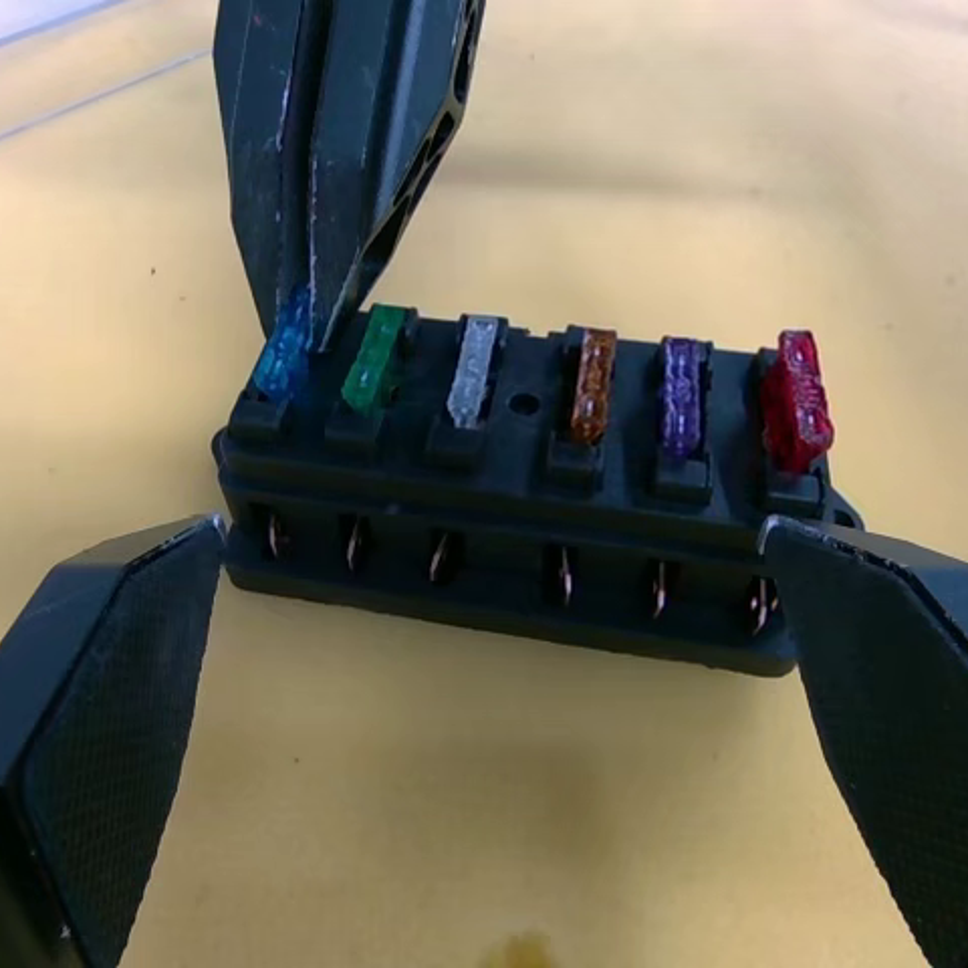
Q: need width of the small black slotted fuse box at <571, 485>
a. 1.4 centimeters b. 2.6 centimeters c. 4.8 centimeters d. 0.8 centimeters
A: c. 4.8 centimeters
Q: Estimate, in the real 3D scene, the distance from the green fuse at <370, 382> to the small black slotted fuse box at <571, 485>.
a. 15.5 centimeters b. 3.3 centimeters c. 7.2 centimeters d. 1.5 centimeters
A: b. 3.3 centimeters
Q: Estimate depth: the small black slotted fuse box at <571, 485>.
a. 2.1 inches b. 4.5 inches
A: b. 4.5 inches
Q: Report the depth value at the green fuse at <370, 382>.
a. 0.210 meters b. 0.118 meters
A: b. 0.118 meters
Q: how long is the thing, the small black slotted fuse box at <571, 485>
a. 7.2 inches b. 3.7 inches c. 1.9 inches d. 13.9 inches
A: b. 3.7 inches
